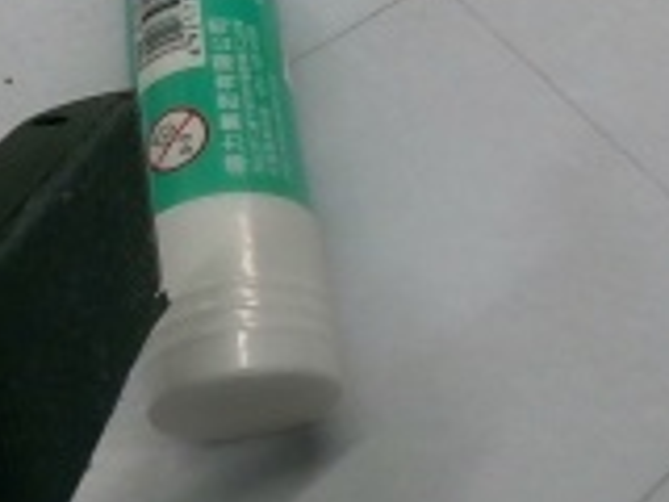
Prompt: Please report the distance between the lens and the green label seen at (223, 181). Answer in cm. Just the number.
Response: 12.1

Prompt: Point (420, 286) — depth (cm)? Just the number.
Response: 14.0

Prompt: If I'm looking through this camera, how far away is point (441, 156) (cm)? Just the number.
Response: 15.1

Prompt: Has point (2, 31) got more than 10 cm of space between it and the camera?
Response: yep

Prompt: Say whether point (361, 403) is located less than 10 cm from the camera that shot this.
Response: nope

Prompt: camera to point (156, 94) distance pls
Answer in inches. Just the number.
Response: 5.1

